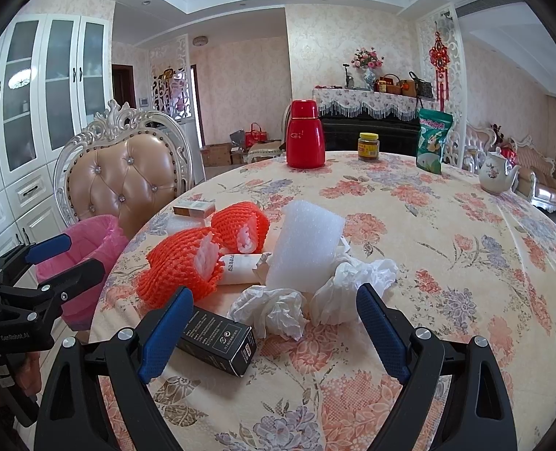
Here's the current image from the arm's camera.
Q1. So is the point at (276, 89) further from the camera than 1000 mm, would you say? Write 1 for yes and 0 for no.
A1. 1

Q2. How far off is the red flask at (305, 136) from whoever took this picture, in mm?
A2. 692

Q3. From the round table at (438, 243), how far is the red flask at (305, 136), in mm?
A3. 527

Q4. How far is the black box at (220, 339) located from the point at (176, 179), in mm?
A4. 661

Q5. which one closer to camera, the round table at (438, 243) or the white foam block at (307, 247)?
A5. white foam block

